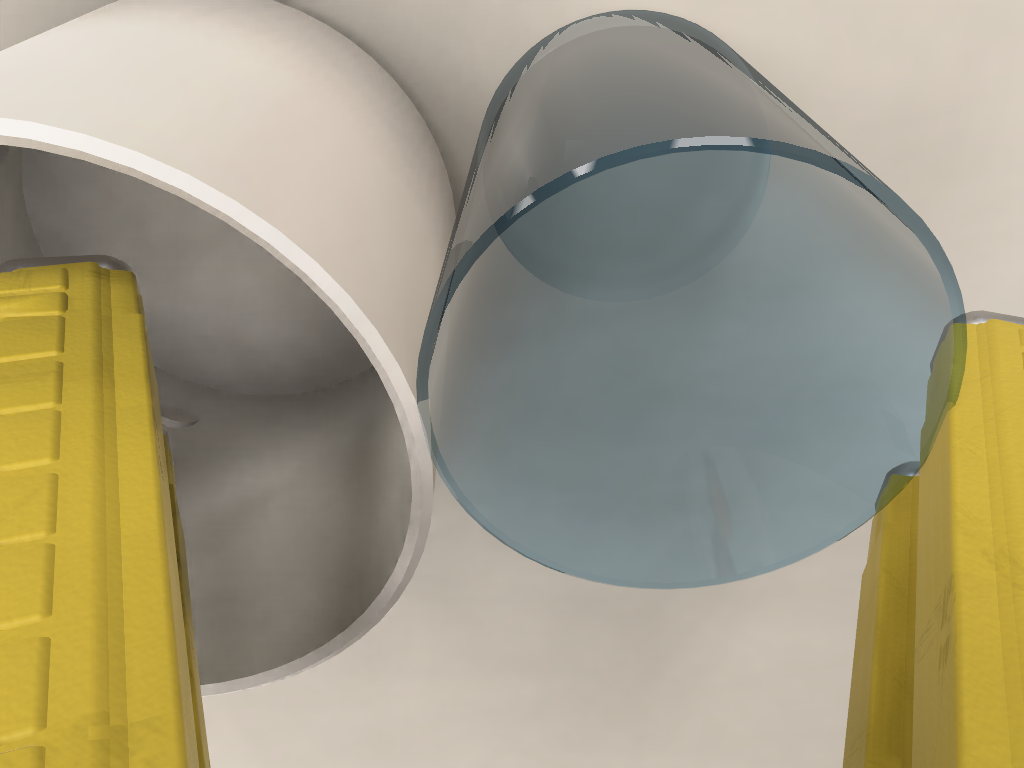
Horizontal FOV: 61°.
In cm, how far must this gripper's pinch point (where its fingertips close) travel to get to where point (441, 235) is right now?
3.7

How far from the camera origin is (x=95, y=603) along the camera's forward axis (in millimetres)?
76

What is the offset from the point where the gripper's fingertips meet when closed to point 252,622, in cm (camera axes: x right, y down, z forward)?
(-5.1, 4.1, 0.9)

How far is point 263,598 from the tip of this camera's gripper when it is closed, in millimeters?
64

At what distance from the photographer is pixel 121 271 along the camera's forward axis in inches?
5.07

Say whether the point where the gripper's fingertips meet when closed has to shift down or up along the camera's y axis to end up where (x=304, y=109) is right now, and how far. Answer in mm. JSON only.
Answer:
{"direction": "up", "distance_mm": 43}

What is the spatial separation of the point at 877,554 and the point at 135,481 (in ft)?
0.35

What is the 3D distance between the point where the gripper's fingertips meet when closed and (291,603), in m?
0.06

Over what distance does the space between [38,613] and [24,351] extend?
45mm

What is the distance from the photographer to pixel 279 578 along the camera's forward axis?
163 mm

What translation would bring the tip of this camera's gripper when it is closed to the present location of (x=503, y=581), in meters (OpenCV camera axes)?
(-0.007, 0.057, 0.114)

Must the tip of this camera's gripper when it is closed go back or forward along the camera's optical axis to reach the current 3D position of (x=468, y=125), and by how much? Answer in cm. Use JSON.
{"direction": "forward", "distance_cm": 3.7}

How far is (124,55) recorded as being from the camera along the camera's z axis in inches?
4.69

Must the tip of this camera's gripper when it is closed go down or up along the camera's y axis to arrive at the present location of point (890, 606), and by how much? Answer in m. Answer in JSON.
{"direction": "down", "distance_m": 0.030}

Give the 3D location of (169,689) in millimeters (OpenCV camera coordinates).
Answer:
(-28, 25, 70)

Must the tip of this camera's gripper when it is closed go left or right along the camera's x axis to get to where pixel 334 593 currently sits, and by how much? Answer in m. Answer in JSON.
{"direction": "left", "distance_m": 0.035}

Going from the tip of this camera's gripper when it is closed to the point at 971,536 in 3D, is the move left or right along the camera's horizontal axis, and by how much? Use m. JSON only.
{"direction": "right", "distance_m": 0.044}

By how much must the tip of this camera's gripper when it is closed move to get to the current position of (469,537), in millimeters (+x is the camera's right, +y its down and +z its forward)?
(-16, 42, 104)

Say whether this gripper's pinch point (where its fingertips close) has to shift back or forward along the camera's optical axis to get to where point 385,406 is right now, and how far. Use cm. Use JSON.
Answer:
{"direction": "forward", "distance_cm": 4.2}
